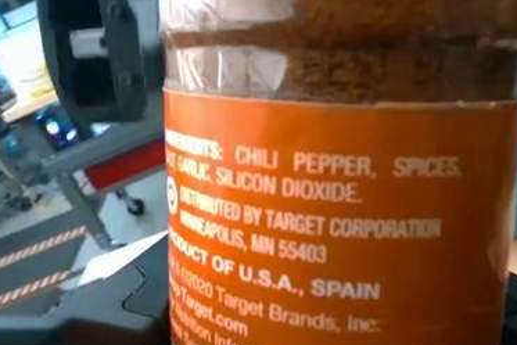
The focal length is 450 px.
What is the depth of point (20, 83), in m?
2.107
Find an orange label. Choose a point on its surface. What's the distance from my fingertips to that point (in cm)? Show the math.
Where the fingertips would meet: pixel (301, 231), depth ≈ 11.0 cm
Orange label: pixel (340, 204), depth ≈ 4.1 cm
Ahead = object depth - fingertip depth = 4.1 - 11.0 = -6.9 cm
Right of the fingertips ≈ -0.3 cm
Down from the fingertips ≈ -1.4 cm
Straight-line distance = √(ahead² + right² + down²) = √((-6.9)² + (-0.3)² + (-1.4)²) = 7.0 cm
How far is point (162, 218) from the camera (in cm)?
279.5
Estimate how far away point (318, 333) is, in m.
0.044
